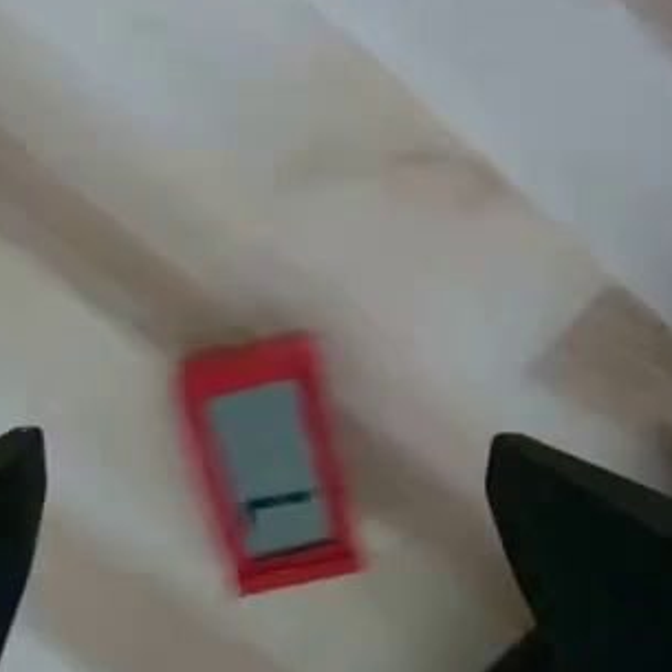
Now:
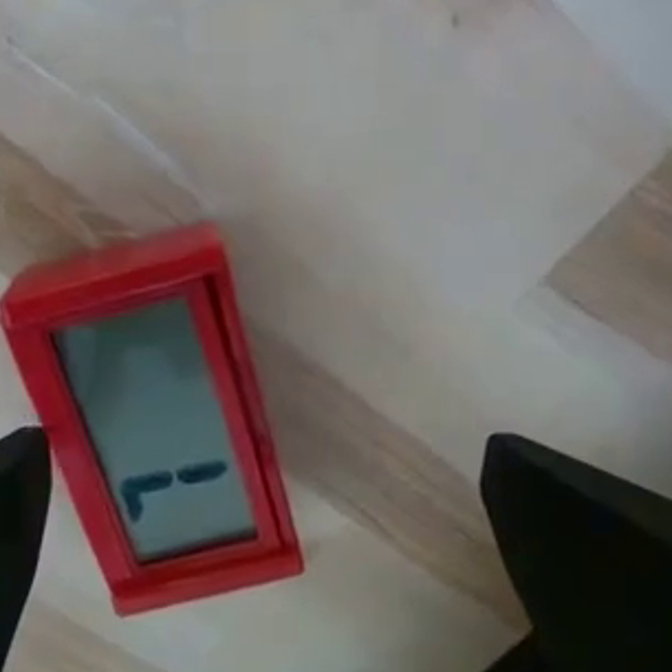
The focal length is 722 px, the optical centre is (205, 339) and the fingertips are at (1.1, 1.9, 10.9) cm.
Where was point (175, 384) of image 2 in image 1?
[280, 437]
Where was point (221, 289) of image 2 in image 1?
[316, 376]
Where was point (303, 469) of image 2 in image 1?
[366, 501]
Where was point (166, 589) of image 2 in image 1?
[269, 578]
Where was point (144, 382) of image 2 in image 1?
[261, 435]
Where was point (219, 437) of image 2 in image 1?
[309, 473]
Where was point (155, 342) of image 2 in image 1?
[268, 409]
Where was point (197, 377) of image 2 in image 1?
[296, 433]
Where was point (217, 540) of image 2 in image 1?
[303, 546]
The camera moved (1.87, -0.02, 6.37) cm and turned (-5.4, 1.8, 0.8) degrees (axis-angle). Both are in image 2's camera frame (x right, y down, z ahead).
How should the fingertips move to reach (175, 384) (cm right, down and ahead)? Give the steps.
Match in image 1: (280, 437)
Lens distortion: small
Without the rotation = (280, 437) rotated by (5.4, -1.8, -0.8) degrees = (257, 367)
Disparity in x = 257 − 175 = 82 px
Pixels from centre = 257 − 205 = 52 px
Depth = (focal length × move right − pixels from centre × move ahead) ÷ disparity = (722 × 1.87 − 52 × 6.37) ÷ 82 = (1350.14 − 331.24) ÷ 82 = 1018.9 ÷ 82 = 12.4 cm
Right of the camera = (x − centre x) × depth ÷ focal length = (175 − 205) × 12.4 ÷ 722 = -0.5 cm
Down from the camera = (y − centre y) × depth ÷ focal length = (384 − 339) × 12.4 ÷ 722 = 0.8 cm
Offset = (right, down, depth) − fingertips = (-0.5, 0.8, 12.4) − (1.1, 1.9, 10.9) = (-1.6, -1.1, 1.5) cm
If I closed now, would that point be between the fingertips? no
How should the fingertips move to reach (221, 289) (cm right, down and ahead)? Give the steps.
Match in image 1: (316, 376)
Lens distortion: small
Without the rotation = (316, 376) rotated by (5.4, -1.8, -0.8) degrees = (293, 306)
Disparity in x = 293 − 221 = 72 px
Pixels from centre = 293 − 205 = 88 px
Depth = (focal length × move right − pixels from centre × move ahead) ÷ disparity = (722 × 1.87 − 88 × 6.37) ÷ 72 = (1350.14 − 560.56) ÷ 72 = 789.58 ÷ 72 = 11.0 cm
Right of the camera = (x − centre x) × depth ÷ focal length = (221 − 205) × 11.0 ÷ 722 = 0.2 cm
Down from the camera = (y − centre y) × depth ÷ focal length = (289 − 339) × 11.0 ÷ 722 = -0.8 cm
Offset = (right, down, depth) − fingertips = (0.2, -0.8, 11.0) − (1.1, 1.9, 10.9) = (-0.9, -2.7, 0.1) cm
If I closed now, would that point be between the fingertips? no
